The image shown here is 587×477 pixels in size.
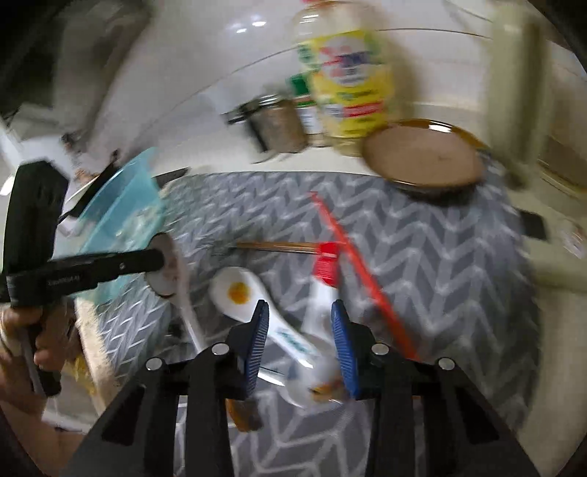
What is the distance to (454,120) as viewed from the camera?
20.4 centimetres

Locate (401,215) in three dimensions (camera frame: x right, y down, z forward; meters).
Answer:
(0.091, -0.030, 0.185)

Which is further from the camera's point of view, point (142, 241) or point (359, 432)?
point (142, 241)

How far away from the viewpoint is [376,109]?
208 millimetres

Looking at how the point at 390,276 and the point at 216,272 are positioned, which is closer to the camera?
the point at 390,276

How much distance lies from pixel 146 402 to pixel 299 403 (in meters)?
0.107

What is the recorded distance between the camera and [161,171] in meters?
0.603

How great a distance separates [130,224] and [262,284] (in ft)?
0.837

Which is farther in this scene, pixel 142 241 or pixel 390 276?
pixel 142 241

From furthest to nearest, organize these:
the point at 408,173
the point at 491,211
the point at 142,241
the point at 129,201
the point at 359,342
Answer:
1. the point at 142,241
2. the point at 129,201
3. the point at 408,173
4. the point at 491,211
5. the point at 359,342

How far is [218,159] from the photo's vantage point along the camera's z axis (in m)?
0.427

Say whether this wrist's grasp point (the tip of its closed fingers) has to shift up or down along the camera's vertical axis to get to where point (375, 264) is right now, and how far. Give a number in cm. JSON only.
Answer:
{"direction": "up", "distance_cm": 2.5}

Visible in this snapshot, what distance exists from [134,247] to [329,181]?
1.053ft

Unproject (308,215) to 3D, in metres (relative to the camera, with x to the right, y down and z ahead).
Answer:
(0.009, -0.034, 0.226)

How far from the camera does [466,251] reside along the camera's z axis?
0.142m

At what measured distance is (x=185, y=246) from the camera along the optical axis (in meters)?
0.274

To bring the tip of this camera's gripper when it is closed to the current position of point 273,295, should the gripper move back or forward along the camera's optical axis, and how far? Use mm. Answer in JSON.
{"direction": "forward", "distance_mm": 55}

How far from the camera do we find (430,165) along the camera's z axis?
0.198 metres

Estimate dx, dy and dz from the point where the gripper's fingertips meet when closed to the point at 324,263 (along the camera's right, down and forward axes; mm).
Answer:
(19, -25, 46)

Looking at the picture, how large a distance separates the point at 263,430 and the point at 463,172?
0.276m

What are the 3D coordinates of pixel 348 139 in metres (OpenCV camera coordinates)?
(0.061, -0.134, 0.249)

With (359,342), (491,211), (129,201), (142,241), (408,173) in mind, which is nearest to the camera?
(359,342)

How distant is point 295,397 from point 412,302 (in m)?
0.102

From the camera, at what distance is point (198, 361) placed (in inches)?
2.71

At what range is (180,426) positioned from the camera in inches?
5.13

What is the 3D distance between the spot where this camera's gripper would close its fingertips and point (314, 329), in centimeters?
2.8

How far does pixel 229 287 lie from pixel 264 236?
65 millimetres
